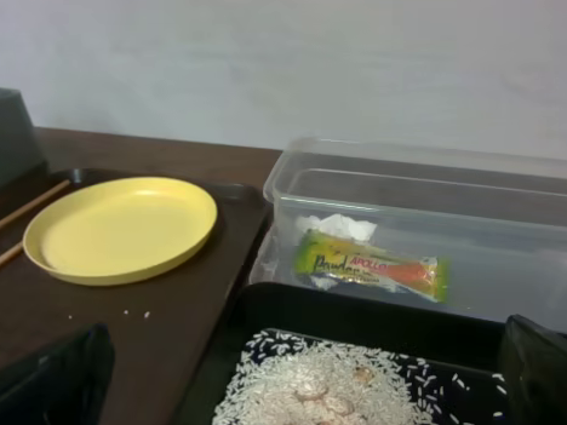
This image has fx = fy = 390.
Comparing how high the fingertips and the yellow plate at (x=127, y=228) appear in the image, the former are lower.
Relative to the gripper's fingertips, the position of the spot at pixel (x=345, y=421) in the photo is lower.
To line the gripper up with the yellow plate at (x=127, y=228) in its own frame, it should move 18.5 cm to the left and 12.1 cm down.
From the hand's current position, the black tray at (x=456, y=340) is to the right.
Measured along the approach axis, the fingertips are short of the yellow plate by 30.2 cm.
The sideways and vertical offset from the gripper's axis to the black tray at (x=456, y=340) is 11.0 cm to the right and 12.7 cm down.
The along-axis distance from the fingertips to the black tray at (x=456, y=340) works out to 14.2 cm.
